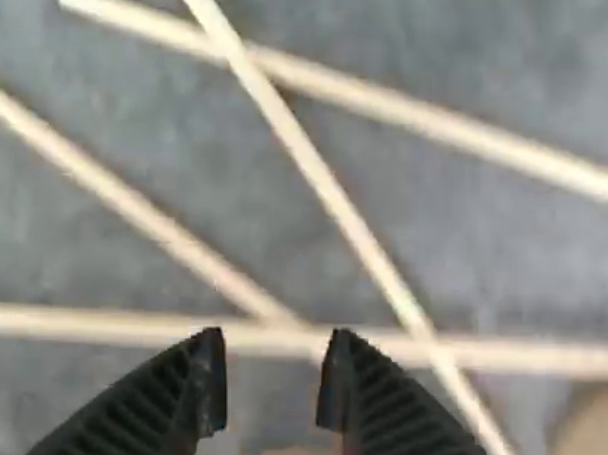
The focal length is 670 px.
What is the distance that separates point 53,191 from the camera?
0.564 feet

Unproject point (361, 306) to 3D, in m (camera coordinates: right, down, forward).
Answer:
(0.016, 0.023, 0.190)

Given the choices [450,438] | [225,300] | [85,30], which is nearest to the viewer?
[450,438]

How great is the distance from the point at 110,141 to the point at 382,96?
0.232ft

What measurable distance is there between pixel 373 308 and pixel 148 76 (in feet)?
0.288

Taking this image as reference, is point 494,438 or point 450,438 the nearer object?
point 450,438

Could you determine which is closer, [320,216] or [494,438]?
[320,216]

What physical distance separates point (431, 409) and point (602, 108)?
113 mm

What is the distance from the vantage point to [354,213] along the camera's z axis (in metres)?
0.182

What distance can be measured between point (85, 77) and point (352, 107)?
0.224 feet

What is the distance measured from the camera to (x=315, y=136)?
17.6 centimetres

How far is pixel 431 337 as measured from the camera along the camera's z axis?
0.635 feet

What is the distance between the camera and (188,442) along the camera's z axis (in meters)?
0.111

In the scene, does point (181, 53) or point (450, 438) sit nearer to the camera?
point (450, 438)

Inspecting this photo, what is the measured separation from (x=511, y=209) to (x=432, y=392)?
0.193 feet

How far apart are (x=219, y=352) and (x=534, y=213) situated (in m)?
0.105

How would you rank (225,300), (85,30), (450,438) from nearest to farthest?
1. (450,438)
2. (85,30)
3. (225,300)

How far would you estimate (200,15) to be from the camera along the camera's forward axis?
161 millimetres

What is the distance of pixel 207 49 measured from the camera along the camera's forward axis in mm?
165

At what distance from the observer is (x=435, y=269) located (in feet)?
0.621

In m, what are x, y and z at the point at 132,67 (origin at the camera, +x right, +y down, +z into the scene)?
(-0.043, -0.040, 0.166)

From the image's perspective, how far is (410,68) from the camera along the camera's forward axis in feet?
0.571

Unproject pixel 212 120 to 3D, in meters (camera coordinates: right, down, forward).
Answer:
(-0.024, -0.028, 0.172)
